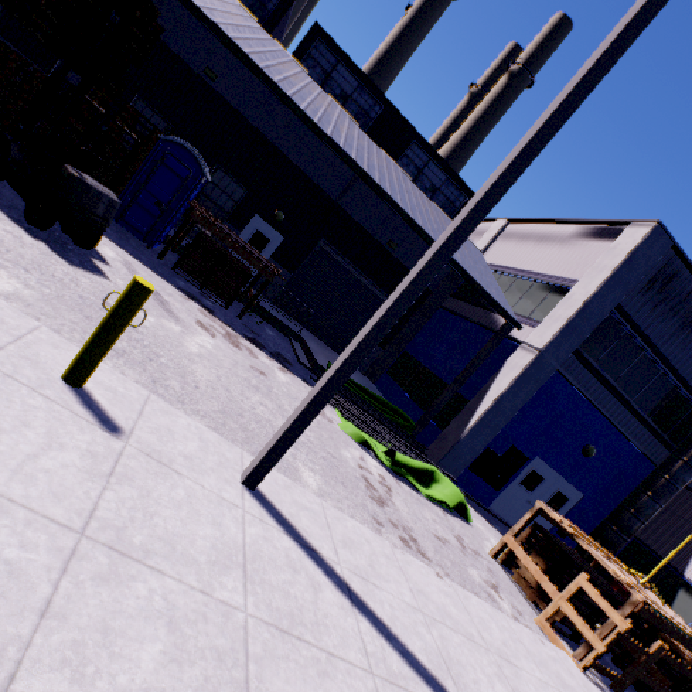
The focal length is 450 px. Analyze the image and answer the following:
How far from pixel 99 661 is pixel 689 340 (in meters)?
18.9

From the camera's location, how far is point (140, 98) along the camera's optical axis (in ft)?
54.7

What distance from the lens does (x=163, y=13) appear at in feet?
53.0

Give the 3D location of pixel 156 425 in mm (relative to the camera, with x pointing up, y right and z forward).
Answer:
(-827, -1974, 4569)

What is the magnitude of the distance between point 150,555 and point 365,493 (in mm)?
5454

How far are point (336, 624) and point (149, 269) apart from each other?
9.38 meters

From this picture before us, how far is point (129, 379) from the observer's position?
4988mm

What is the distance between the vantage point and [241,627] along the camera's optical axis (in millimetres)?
3059

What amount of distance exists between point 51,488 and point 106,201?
6.36m

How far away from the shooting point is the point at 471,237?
23996mm

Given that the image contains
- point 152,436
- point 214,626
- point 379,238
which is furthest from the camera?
point 379,238

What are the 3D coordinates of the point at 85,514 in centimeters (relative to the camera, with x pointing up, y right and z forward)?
(-114, -176, 292)

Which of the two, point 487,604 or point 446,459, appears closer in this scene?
point 487,604

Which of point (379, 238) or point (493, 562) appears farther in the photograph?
point (379, 238)

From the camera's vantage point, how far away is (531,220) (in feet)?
65.4

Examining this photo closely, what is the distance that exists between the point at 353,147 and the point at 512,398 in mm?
9336

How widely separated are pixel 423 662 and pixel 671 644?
8.90 meters

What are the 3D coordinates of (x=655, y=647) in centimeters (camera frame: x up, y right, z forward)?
(-528, 540, 796)

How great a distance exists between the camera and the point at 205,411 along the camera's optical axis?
6141 millimetres

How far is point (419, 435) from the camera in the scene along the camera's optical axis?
1683cm

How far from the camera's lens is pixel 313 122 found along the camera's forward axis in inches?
492

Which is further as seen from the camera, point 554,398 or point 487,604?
point 554,398

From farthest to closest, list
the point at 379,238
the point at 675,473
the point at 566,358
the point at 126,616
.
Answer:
the point at 379,238, the point at 675,473, the point at 566,358, the point at 126,616
